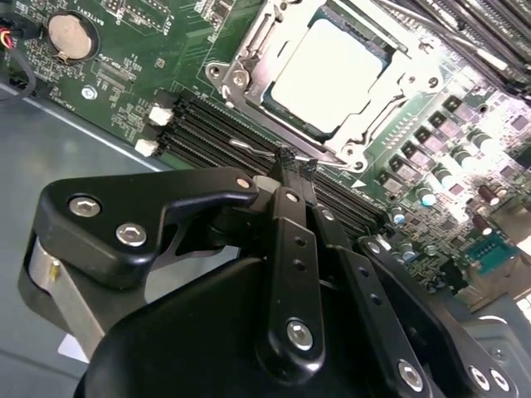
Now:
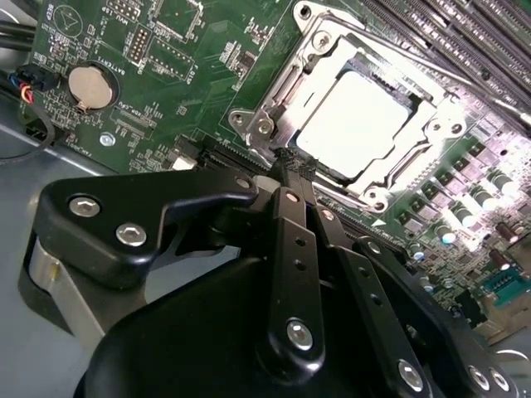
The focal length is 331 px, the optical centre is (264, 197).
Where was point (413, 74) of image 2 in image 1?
[387, 24]
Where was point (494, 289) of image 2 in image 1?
[477, 257]
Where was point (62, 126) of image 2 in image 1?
[46, 79]
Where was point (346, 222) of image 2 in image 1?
[326, 182]
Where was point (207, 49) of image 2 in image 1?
out of view
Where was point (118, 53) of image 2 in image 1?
[96, 3]
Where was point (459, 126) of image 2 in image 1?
[435, 80]
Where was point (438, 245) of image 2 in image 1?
[420, 210]
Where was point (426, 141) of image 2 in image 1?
[403, 95]
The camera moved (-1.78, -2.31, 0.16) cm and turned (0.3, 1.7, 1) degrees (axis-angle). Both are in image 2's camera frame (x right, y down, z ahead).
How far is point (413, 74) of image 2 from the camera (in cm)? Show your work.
In image 1: (387, 24)
Lens distortion: small
Corrected for the turn = (387, 24) rotated by (-0.3, -1.7, -1) degrees = (373, 26)
Parallax in y = 26 - 74 = -48 px
Pixels from centre = 26 - 197 = -171 px
Depth = (focal length × move down - pixels from centre × move ahead) / parallax = (331 × (-2.31) - (-171) × 0.16) / (-48) = (-764.61 - (-27.36)) / (-48) = -737.25 / (-48) = 15.4 cm
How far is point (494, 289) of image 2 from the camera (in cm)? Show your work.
In image 1: (477, 257)
Lens distortion: small
Corrected for the turn = (477, 257) rotated by (-0.3, -1.7, -1) degrees = (465, 254)
Parallax in y = 254 - 289 = -35 px
Pixels from centre = 254 - 197 = 57 px
Depth = (focal length × move down - pixels from centre × move ahead) / parallax = (331 × (-2.31) - 57 × 0.16) / (-35) = (-764.61 - 9.12) / (-35) = -773.73 / (-35) = 22.1 cm
